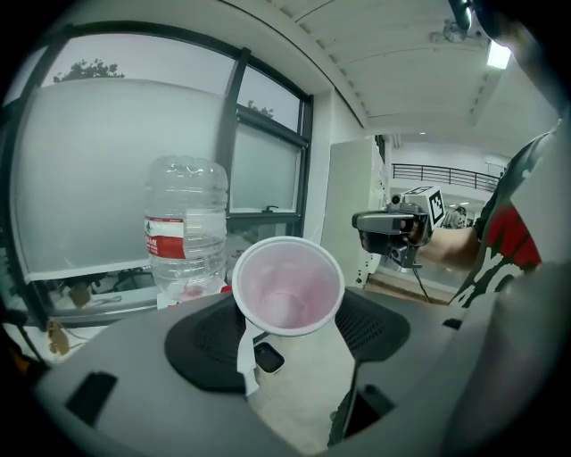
point (x=219, y=170) observed depth	34.2 centimetres.
the cup seen at (x=287, y=286) observed depth	10.7 centimetres.
point (x=222, y=211) observed depth	38.6 centimetres.
point (x=278, y=150) observed depth	119.7 centimetres.
